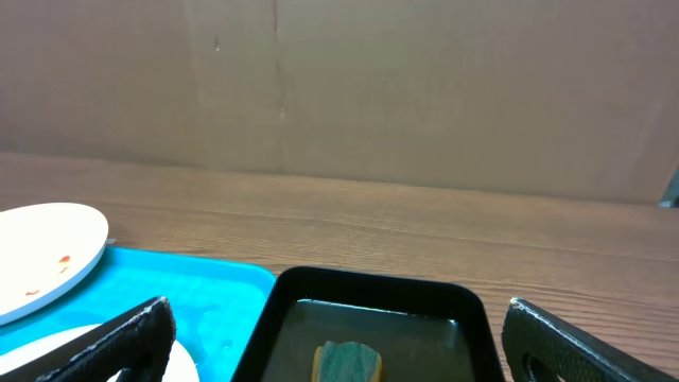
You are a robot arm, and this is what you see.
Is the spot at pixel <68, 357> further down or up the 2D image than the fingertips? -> down
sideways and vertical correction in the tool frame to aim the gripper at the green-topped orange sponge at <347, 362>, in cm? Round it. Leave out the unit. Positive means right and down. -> 1, 15
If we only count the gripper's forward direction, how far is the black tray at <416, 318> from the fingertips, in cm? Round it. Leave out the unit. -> 18
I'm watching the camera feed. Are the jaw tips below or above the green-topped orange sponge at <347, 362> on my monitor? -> above
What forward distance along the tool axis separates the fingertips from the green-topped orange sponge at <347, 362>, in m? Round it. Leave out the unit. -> 0.11
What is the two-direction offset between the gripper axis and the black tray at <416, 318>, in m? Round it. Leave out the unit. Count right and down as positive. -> 0.08, 0.18
